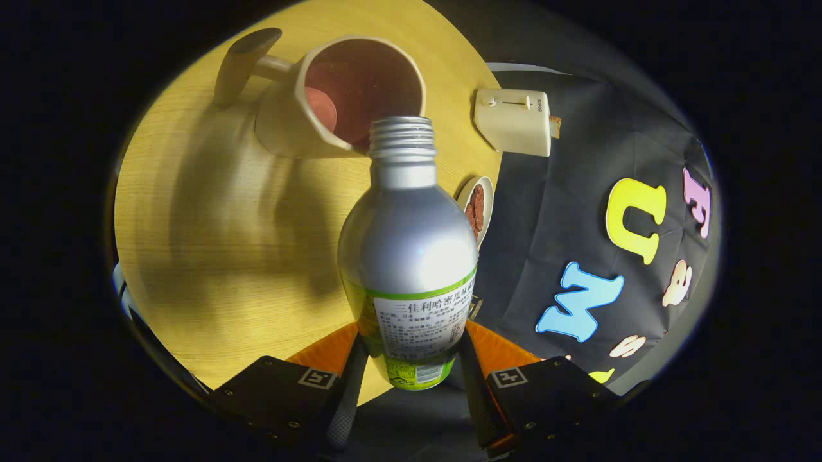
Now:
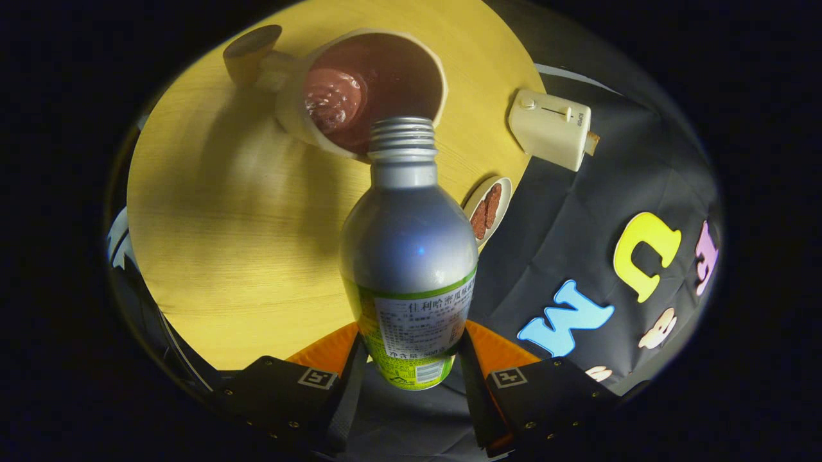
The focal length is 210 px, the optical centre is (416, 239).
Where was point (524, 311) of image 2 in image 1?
[535, 304]
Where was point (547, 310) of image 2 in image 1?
[558, 297]
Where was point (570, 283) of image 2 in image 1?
[573, 265]
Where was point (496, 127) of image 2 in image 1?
[465, 130]
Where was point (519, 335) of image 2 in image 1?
[537, 328]
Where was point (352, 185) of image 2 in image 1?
[341, 203]
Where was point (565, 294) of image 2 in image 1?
[570, 277]
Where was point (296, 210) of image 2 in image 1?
[289, 236]
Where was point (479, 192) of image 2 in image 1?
[463, 196]
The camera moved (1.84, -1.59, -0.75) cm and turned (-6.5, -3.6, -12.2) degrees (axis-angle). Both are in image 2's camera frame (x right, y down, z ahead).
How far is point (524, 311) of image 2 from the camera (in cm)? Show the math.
Match in image 1: (535, 304)
Lens distortion: too large to triangulate
Depth: about 65.9 cm
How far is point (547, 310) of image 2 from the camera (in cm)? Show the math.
Match in image 1: (558, 297)
Lens distortion: too large to triangulate
Depth: about 61.2 cm
